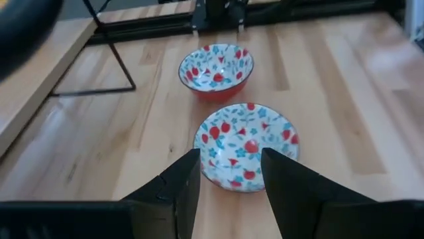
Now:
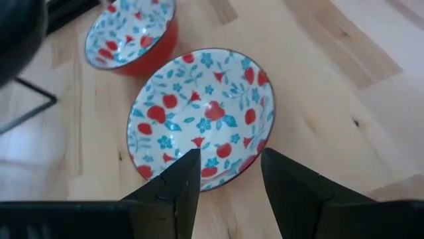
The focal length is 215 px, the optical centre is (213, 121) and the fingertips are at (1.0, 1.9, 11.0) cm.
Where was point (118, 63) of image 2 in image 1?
[194, 85]
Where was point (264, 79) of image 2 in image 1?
[295, 141]
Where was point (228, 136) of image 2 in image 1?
[255, 167]
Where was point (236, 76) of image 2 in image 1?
[276, 131]
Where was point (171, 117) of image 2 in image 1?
[221, 138]
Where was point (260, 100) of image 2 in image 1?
[287, 153]
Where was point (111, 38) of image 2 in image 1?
[196, 66]
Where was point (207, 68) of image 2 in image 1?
[259, 117]
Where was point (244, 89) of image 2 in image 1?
[278, 141]
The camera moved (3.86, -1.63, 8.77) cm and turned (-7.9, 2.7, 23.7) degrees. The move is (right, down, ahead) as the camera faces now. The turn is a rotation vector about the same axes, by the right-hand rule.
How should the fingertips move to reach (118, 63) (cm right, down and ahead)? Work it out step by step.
In image 1: (194, 85)
Lens distortion: small
Without the rotation = (194, 85) rotated by (7.9, -2.7, -23.7) degrees = (164, 67)
Parallax in x = 164 − 118 = 46 px
Pixels from centre = 164 − 213 = -49 px
Depth = (focal length × move right − pixels from centre × move ahead) / parallax = (215 × 3.86 − (-49) × 8.77) / 46 = (829.9 − (-429.73)) / 46 = 1259.63 / 46 = 27.4 cm
Right of the camera = (x − centre x) × depth / focal length = (118 − 213) × 27.4 / 215 = -12.1 cm
Down from the camera = (y − centre y) × depth / focal length = (63 − 121) × 27.4 / 215 = -7.4 cm
From the fingertips = (right, down, depth) − fingertips = (-12.1, -7.4, 27.4) − (1.0, 1.9, 11.0) = (-13.1, -9.3, 16.4) cm
Is that point where the fingertips would close? no
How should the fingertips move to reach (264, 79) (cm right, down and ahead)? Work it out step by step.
In image 1: (295, 141)
Lens distortion: small, but there's too little parallax to triangulate reliably
Estimated depth ≈ 15.4 cm
Right of the camera = (x − centre x) × depth / focal length = (264 − 213) × 15.4 / 215 = 3.7 cm
Down from the camera = (y − centre y) × depth / focal length = (79 − 121) × 15.4 / 215 = -3.0 cm
From the fingertips = (right, down, depth) − fingertips = (3.7, -3.0, 15.4) − (1.0, 1.9, 11.0) = (2.7, -4.9, 4.4) cm
Is that point where the fingertips would close? no
